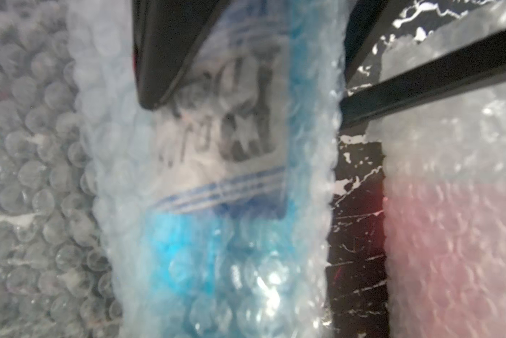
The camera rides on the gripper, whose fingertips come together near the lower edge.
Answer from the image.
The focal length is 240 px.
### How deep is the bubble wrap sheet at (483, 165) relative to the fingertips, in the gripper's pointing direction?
14 mm

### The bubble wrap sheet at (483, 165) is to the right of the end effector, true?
Yes

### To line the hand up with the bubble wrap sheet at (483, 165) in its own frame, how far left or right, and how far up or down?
Right by 85 mm; up by 61 mm

